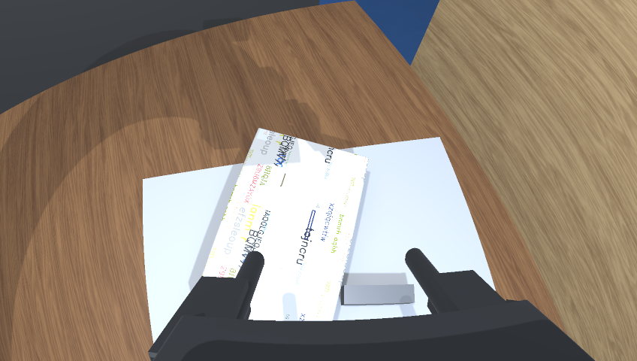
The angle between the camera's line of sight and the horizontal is 64°.
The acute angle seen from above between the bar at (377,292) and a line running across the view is 1°.
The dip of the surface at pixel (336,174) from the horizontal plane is 0°.
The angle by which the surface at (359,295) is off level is 0°.
